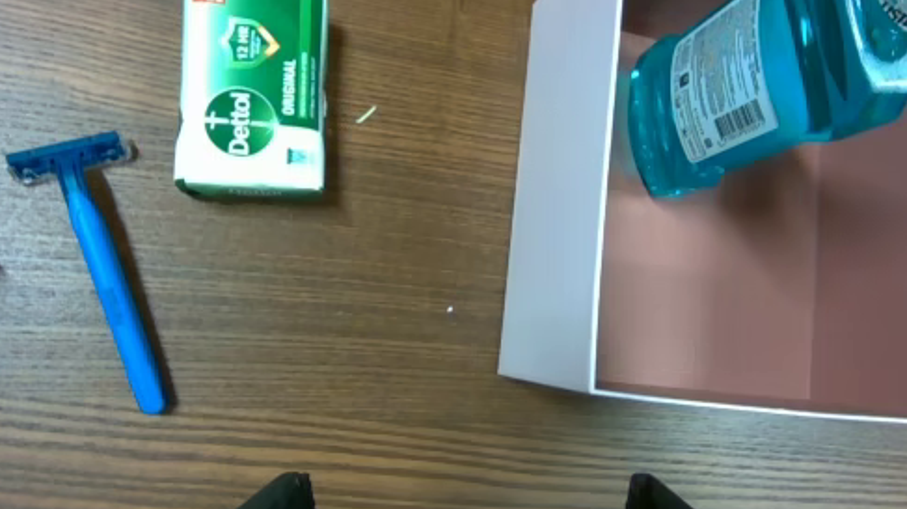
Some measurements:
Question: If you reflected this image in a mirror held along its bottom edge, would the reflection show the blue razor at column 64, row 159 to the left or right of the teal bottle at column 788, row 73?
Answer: Left.

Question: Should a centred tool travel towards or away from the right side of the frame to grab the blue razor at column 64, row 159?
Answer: Away from.

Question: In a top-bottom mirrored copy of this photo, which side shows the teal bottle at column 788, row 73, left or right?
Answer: Right.

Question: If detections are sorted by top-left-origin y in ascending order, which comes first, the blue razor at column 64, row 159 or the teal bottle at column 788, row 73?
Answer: The teal bottle.

